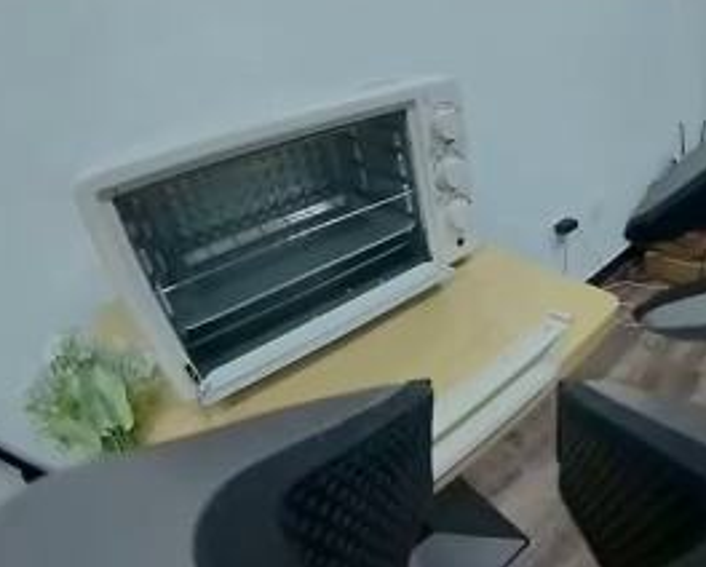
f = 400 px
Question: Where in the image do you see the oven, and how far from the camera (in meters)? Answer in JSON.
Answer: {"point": [284, 236], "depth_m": 0.65}

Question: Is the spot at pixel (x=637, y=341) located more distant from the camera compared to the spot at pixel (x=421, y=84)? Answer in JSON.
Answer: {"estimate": true}

